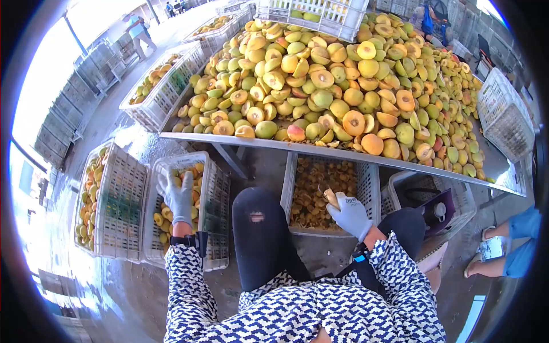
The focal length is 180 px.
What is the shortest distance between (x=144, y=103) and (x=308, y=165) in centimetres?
84.2

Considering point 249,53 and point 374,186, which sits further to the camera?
point 374,186

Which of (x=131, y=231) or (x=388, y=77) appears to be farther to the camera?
(x=131, y=231)

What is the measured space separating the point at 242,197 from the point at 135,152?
136.7 cm

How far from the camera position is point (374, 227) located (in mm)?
322

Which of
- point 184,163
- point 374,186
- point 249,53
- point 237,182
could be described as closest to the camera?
point 249,53

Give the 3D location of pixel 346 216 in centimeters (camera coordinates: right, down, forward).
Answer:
(15.1, 10.5, 36.0)

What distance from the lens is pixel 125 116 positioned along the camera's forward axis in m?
1.407

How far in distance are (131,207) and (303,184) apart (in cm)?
83.2

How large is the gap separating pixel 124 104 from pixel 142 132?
0.642 meters

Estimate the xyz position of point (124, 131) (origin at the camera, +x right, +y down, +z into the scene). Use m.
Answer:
(-1.648, -0.405, 1.299)

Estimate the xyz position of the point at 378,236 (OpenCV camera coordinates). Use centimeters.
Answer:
(21.3, 14.4, 31.1)

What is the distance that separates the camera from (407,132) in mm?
401

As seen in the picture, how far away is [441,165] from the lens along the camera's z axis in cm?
40.4

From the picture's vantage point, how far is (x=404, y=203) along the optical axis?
2.159ft

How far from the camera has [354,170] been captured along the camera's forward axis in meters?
0.825

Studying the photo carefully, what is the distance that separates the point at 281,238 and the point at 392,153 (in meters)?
0.381

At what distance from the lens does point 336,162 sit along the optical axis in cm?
87.7

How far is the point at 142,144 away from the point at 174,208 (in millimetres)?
1255

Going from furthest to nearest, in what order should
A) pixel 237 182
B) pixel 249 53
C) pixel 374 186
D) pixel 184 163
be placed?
1. pixel 237 182
2. pixel 184 163
3. pixel 374 186
4. pixel 249 53

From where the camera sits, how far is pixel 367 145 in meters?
0.436

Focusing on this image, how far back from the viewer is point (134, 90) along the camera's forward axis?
669mm
